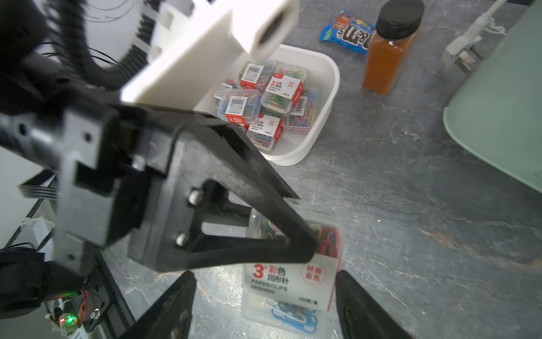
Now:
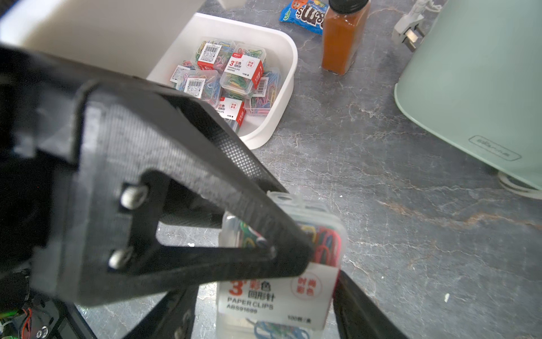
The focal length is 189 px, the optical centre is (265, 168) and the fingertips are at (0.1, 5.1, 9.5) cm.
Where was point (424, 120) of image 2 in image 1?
[477, 148]
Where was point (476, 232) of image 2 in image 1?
[539, 277]
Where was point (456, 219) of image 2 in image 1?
[516, 261]
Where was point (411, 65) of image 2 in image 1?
[464, 89]
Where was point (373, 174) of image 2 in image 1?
[416, 200]
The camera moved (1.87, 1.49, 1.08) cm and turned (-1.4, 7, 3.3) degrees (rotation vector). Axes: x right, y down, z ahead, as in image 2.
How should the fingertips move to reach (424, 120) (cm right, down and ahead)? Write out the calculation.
In image 1: (477, 148)
Lens distortion: small, but non-square pixels can throw off triangulation
Estimated depth ≈ 22.6 cm
Right of the camera ≈ 19.1 cm
Down from the camera ≈ -5.4 cm
Offset = (right, down, depth) - fingertips = (19.1, -5.4, 22.6) - (0.1, 5.1, 9.5) = (19.0, -10.5, 13.1) cm
Between the fingers? no
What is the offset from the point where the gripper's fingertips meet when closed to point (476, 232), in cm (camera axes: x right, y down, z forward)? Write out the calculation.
In image 1: (539, 277)
Lens distortion: small, but non-square pixels can throw off triangulation
Estimated depth ≈ 21.2 cm
Right of the camera ≈ 23.7 cm
Down from the camera ≈ 6.6 cm
Offset = (right, down, depth) - fingertips = (23.7, 6.6, 21.2) - (0.1, 5.1, 9.5) = (23.6, 1.5, 11.7) cm
Between the fingers? no
